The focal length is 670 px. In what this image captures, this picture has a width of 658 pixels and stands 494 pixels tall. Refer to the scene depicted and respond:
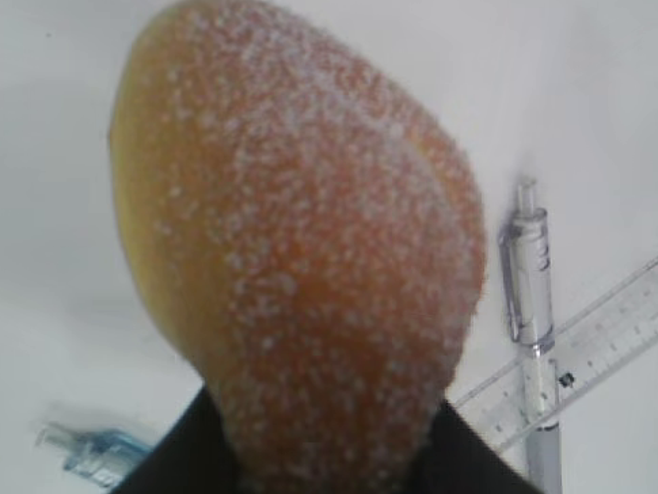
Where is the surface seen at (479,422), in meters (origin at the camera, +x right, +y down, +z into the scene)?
(0.054, 0.063, 0.247)

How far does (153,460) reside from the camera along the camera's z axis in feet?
0.273

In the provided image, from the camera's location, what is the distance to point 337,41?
0.616 feet

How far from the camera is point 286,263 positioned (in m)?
0.083

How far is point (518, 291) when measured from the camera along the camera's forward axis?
23.0 centimetres

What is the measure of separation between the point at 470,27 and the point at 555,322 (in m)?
0.107

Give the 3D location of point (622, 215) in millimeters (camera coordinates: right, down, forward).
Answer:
(103, -11, 240)

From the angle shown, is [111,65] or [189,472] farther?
[111,65]

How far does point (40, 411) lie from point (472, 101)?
0.162m

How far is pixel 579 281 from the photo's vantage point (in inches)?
9.44

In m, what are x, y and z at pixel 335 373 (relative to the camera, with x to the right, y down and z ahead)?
(0.001, 0.015, 0.082)

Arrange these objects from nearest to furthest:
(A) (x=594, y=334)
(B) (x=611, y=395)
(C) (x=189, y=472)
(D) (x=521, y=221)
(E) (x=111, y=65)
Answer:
(C) (x=189, y=472), (E) (x=111, y=65), (D) (x=521, y=221), (A) (x=594, y=334), (B) (x=611, y=395)

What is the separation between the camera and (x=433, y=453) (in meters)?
0.086

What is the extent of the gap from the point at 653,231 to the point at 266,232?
0.657 feet

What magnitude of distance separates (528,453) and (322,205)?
0.212 meters

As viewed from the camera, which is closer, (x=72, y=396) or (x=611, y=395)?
(x=72, y=396)

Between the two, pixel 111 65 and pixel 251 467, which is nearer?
pixel 251 467

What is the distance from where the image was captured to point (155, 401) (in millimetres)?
211

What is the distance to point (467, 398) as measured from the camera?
0.244 m

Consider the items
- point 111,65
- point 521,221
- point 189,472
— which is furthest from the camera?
point 521,221

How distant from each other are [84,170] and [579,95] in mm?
155

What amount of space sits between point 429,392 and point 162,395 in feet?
0.465

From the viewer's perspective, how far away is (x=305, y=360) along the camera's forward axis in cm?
8.2
